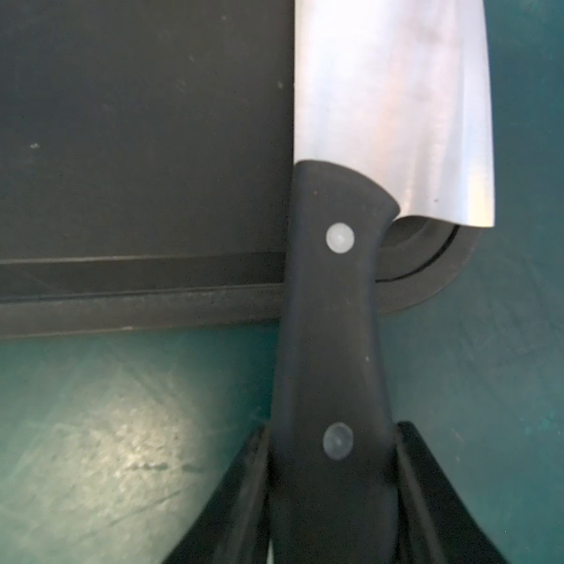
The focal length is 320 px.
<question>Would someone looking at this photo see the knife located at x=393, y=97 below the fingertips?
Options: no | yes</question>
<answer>no</answer>
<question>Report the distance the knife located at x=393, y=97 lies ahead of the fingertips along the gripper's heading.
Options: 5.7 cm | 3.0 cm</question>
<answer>5.7 cm</answer>
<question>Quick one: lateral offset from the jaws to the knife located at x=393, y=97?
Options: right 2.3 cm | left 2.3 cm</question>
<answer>right 2.3 cm</answer>
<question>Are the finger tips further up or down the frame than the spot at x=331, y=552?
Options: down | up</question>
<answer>up</answer>
